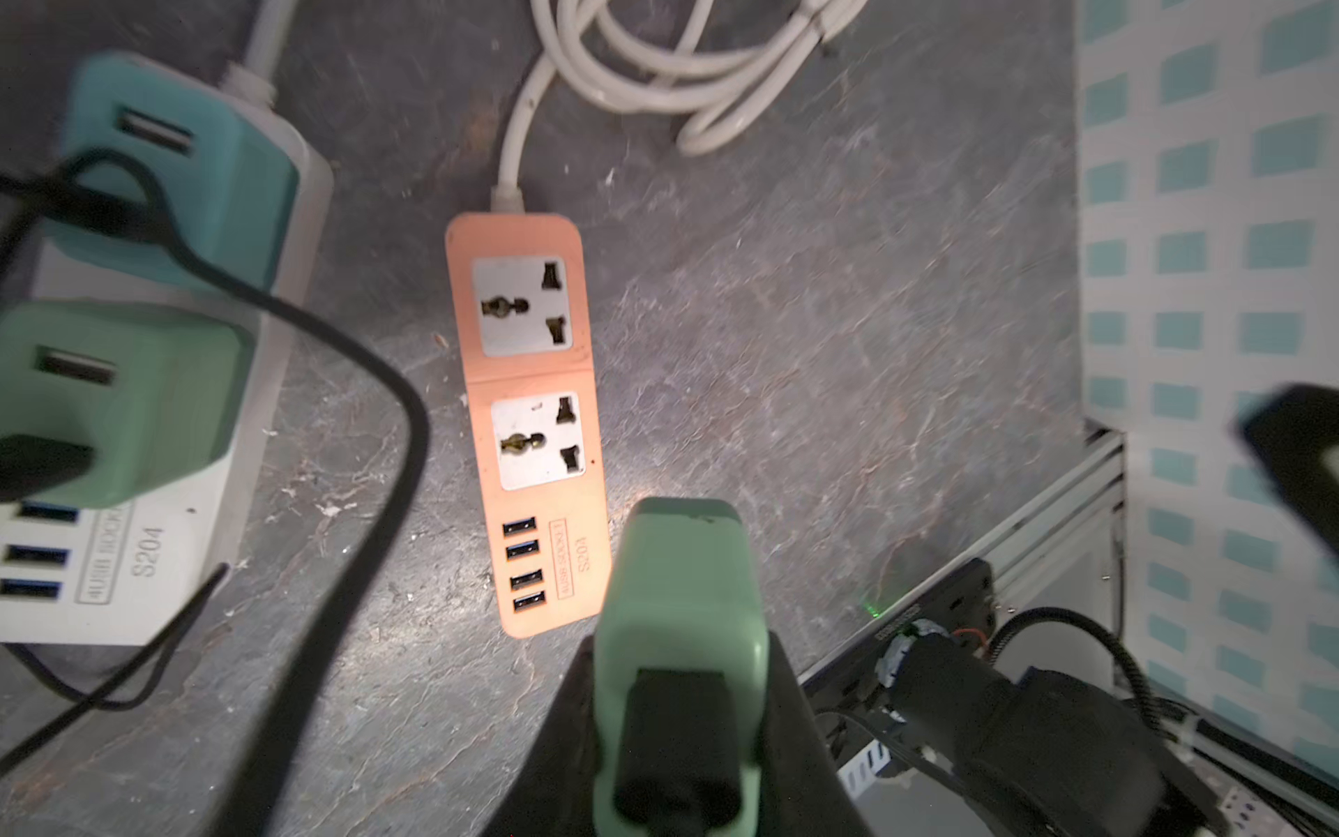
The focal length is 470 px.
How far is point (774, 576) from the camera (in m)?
0.29
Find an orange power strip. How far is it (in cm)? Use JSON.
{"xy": [513, 257], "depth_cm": 17.3}
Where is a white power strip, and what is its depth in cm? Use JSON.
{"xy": [146, 547], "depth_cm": 14.1}
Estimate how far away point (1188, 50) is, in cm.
33.5
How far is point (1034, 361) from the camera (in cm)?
37.3
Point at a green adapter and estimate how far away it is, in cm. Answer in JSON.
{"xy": [123, 379], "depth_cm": 10.0}
